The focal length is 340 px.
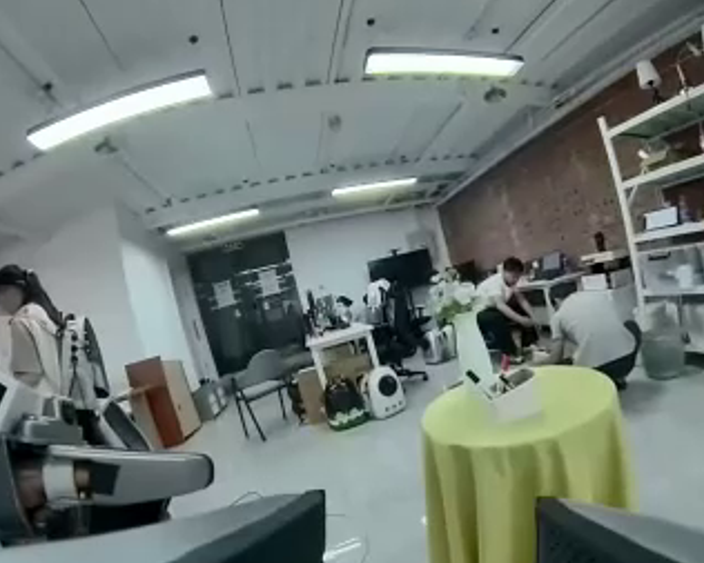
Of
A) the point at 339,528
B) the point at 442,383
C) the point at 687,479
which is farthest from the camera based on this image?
the point at 442,383

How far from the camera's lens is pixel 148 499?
177mm

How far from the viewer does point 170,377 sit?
367.7 cm

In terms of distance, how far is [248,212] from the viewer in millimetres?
4400

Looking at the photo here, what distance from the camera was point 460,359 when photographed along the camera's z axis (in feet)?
2.96

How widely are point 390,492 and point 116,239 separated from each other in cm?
390.9

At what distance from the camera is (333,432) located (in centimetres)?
260.8

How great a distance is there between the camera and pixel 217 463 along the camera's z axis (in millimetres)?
2563

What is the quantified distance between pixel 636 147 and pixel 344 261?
4029 mm

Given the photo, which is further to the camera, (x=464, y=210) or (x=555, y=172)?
(x=464, y=210)

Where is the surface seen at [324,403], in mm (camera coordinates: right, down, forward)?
(-255, 1006, 2700)

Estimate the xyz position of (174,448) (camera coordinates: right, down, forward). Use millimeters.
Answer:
(-1999, 1720, 3297)

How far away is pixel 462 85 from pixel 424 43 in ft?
2.56

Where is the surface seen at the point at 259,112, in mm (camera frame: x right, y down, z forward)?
(-839, -1488, 2926)

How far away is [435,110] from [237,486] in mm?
4012

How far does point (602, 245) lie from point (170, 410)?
4.79 m

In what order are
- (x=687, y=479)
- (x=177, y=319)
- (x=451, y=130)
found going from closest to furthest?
(x=687, y=479) → (x=451, y=130) → (x=177, y=319)

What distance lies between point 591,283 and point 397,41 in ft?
8.67

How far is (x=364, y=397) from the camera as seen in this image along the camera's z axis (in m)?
2.70

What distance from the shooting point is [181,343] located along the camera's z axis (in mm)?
4732

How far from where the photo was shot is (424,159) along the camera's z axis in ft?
15.89

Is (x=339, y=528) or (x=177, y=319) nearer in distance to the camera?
(x=339, y=528)
